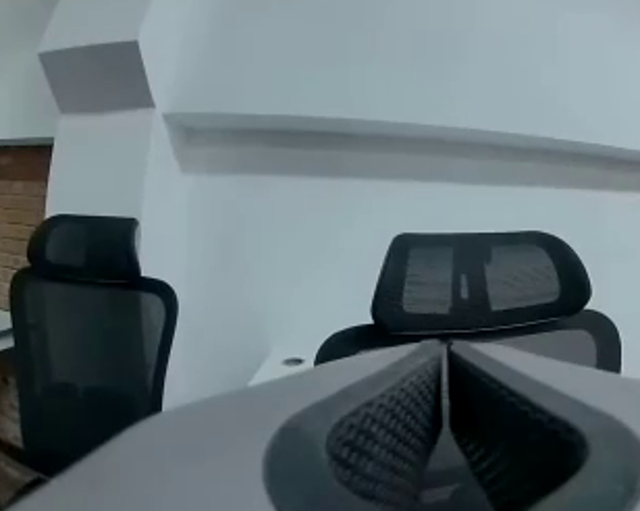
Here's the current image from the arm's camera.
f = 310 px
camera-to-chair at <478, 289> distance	45.8 centimetres
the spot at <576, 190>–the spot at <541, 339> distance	83.5 centimetres
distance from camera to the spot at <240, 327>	105.6 centimetres
